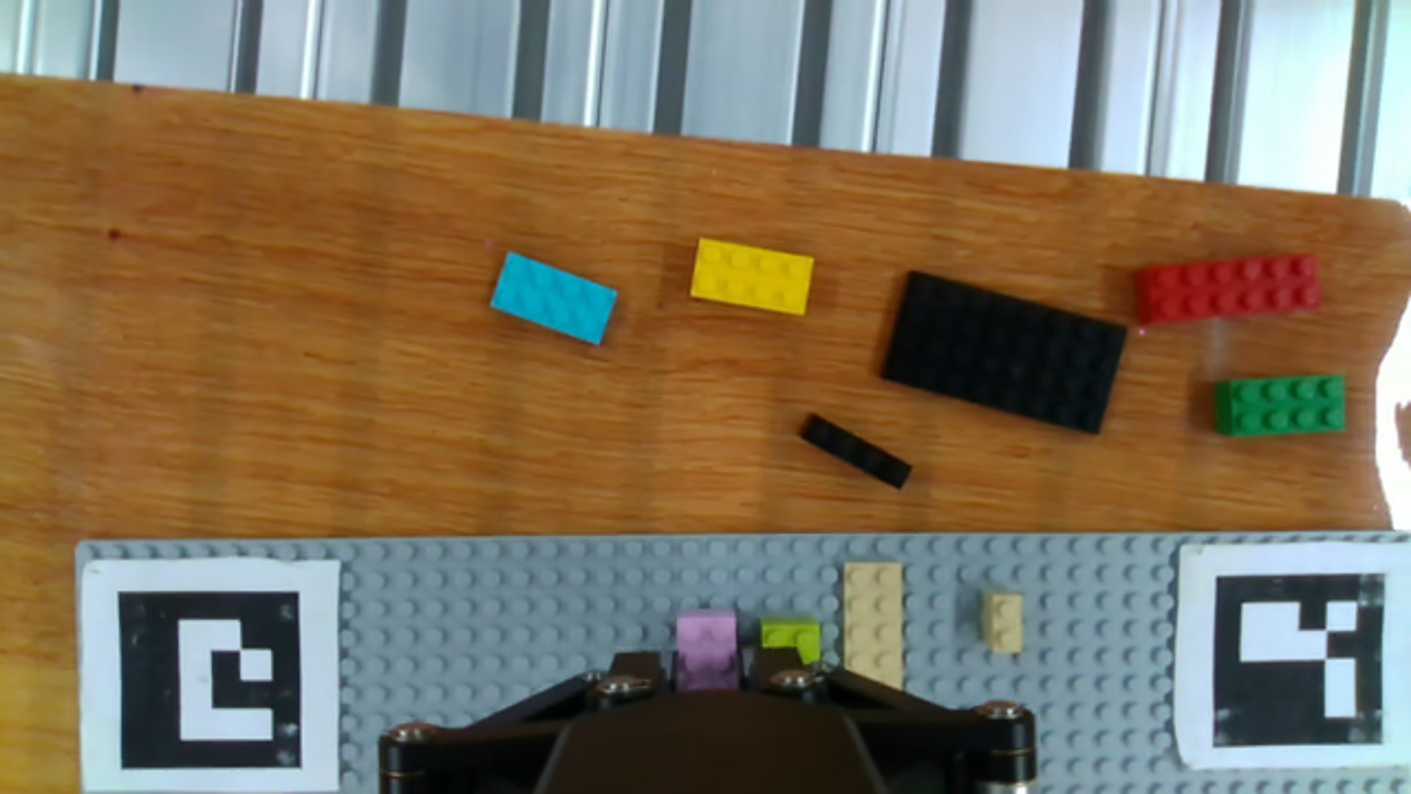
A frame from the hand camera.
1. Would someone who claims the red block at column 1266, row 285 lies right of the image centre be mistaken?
no
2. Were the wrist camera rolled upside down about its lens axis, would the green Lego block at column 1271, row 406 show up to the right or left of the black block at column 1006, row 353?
left
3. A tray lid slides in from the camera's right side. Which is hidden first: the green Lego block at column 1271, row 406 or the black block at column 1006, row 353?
the green Lego block
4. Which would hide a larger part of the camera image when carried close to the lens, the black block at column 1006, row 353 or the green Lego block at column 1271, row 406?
the black block
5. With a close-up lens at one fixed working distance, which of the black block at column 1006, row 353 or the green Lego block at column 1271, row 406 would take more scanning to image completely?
the black block
